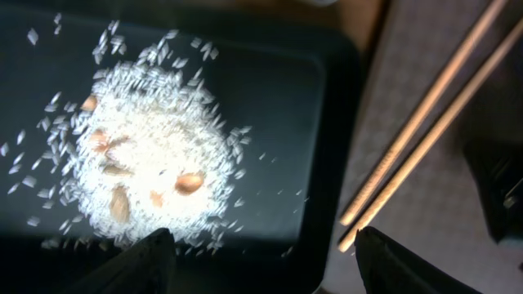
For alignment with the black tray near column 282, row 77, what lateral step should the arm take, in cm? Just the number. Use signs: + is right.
1.4
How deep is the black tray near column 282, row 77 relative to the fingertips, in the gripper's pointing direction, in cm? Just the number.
12.8
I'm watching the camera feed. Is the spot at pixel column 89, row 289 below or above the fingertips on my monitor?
below
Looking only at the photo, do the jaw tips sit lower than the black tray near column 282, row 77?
yes
